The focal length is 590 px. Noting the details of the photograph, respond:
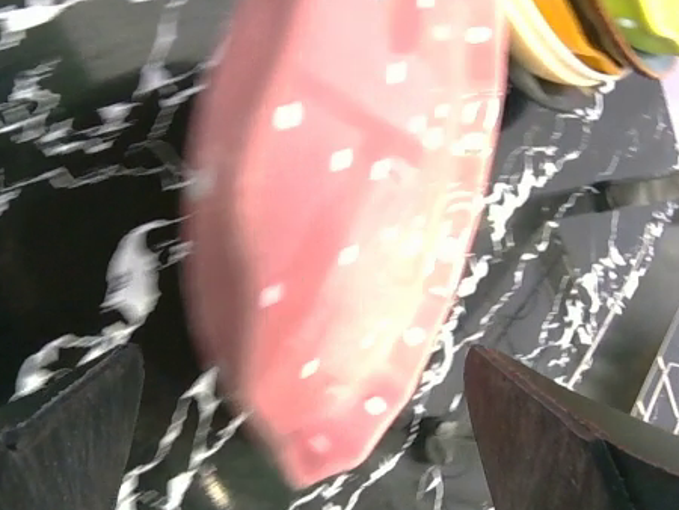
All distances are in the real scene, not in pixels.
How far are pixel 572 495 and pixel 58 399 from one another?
0.087 m

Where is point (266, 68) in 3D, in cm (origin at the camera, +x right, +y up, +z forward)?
(-1.8, 4.6, 14.6)

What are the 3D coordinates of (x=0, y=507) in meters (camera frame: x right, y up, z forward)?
(-0.047, -0.035, 0.078)

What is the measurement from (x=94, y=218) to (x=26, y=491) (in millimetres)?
113

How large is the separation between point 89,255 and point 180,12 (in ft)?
0.313

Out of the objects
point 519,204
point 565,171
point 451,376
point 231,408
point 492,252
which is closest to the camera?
point 231,408

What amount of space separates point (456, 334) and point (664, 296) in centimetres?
11.8

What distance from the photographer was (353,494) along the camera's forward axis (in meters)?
0.248

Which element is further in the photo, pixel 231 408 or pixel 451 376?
pixel 451 376

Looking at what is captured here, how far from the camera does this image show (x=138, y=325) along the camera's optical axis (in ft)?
0.623

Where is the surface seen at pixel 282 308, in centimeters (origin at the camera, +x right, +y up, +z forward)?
(-1.6, -1.5, 16.9)

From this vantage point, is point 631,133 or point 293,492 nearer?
point 293,492

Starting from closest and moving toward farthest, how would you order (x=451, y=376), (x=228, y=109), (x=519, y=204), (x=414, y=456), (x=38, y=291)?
(x=228, y=109)
(x=38, y=291)
(x=414, y=456)
(x=451, y=376)
(x=519, y=204)

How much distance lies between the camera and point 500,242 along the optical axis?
0.345 m

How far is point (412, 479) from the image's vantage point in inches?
10.78

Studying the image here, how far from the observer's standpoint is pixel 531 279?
36.5 cm

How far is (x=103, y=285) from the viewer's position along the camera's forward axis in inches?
7.22

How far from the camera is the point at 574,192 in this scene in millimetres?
414

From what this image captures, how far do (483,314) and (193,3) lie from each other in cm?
21.1

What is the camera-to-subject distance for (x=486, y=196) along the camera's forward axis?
33.9cm

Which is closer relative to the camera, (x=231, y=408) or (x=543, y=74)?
(x=231, y=408)

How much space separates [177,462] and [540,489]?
132mm

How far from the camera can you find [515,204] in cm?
35.9
